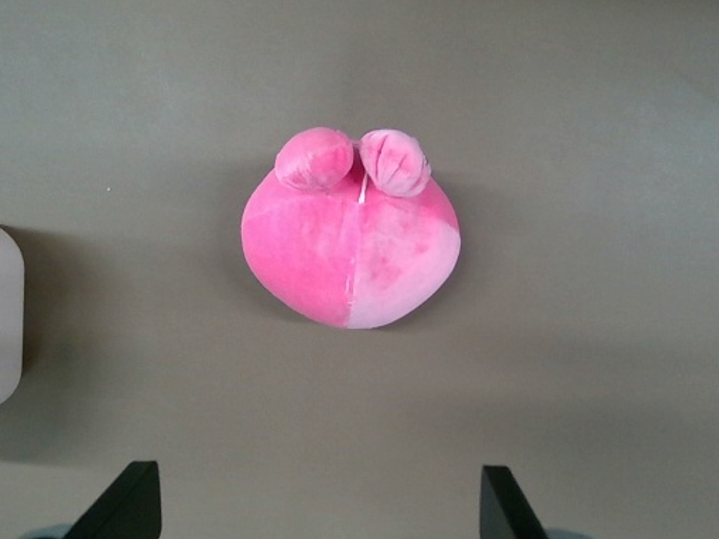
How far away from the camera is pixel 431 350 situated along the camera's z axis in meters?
0.562

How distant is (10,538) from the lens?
0.604 meters

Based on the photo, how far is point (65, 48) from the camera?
0.530 meters

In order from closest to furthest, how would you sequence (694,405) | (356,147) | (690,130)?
1. (356,147)
2. (690,130)
3. (694,405)

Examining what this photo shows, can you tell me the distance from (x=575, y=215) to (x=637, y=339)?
145 mm

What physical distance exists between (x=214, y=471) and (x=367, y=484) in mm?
167

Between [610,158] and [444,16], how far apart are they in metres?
0.212

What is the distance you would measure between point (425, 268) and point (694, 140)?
0.307 metres

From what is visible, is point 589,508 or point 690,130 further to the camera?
point 589,508

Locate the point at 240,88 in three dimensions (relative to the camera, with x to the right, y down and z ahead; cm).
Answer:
(-11.5, -17.5, 53.1)

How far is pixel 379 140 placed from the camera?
379mm

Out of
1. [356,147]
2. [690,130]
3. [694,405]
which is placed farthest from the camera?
[694,405]

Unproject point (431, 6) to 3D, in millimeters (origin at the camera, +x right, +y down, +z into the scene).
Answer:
(68, -248, 517)

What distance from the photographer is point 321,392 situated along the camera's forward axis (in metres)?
0.571

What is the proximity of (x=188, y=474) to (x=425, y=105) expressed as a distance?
460mm

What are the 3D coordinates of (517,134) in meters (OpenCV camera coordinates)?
(0.154, -0.131, 0.531)

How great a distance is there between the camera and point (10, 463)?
59.2 cm

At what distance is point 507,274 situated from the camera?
0.550 meters

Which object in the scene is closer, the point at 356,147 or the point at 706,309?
the point at 356,147

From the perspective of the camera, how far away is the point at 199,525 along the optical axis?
59.6cm

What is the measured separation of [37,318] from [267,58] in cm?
35.8

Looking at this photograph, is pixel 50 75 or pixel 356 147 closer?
pixel 356 147

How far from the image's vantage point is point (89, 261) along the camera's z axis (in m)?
0.559
